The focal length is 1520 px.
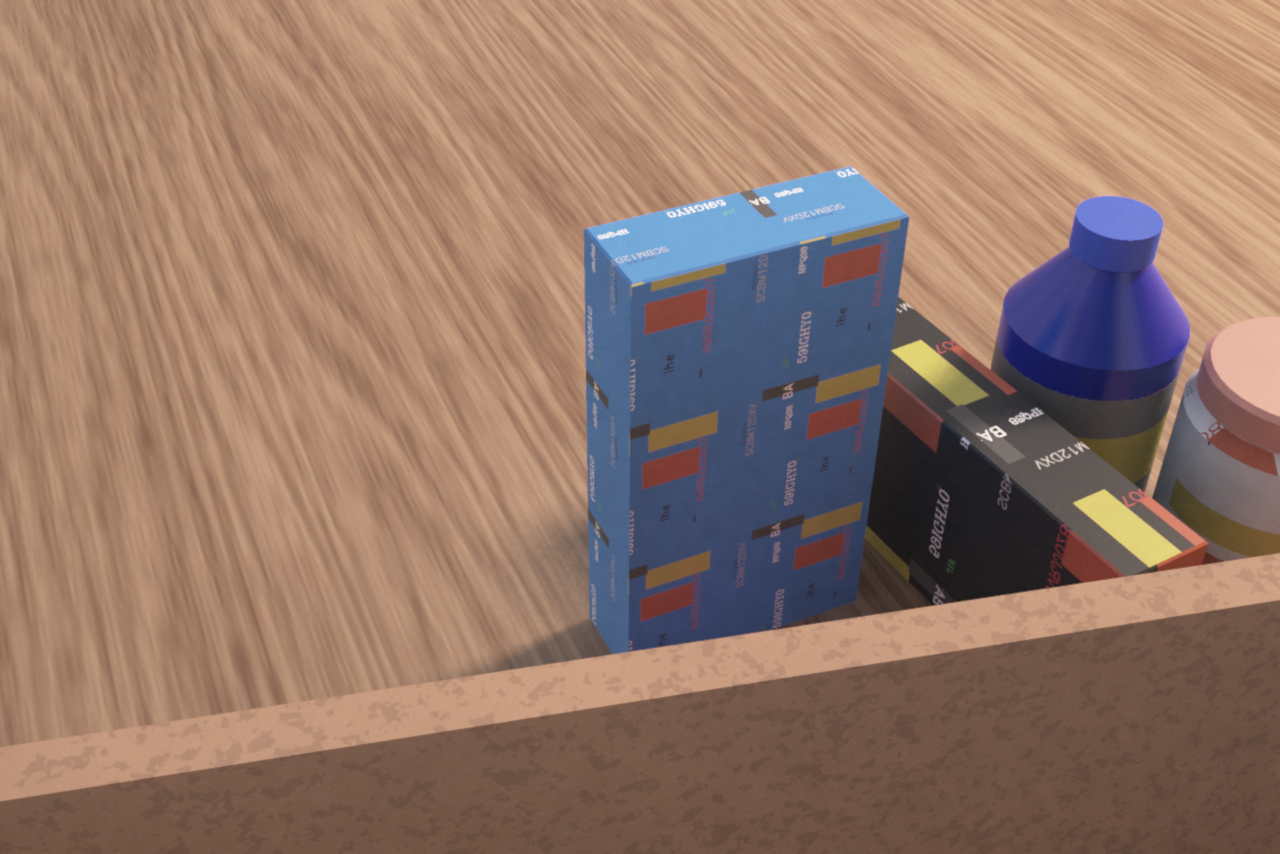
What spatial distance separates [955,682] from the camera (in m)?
0.34

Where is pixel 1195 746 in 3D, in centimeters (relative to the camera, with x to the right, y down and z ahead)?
(13.5, 7.8, 37.1)

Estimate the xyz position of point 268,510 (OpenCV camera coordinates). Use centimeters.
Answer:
(-15.0, 3.4, 61.4)

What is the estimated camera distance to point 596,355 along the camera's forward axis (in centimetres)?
48.3

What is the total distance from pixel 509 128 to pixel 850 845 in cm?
58.6

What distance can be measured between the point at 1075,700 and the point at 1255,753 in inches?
2.51

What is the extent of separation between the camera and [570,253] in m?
0.77

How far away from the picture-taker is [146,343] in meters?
0.70

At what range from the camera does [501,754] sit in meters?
0.32

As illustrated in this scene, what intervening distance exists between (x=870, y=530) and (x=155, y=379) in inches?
12.79

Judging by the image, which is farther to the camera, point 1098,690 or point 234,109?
point 234,109

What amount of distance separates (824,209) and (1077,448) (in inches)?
5.06

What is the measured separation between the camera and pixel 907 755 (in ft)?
1.14

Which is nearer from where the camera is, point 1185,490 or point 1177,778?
point 1177,778

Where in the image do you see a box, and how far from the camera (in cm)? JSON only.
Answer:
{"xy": [735, 406], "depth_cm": 48.7}

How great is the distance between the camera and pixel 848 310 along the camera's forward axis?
1.586 ft

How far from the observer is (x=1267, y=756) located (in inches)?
14.97

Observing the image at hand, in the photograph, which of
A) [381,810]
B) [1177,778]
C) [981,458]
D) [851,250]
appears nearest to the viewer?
[381,810]
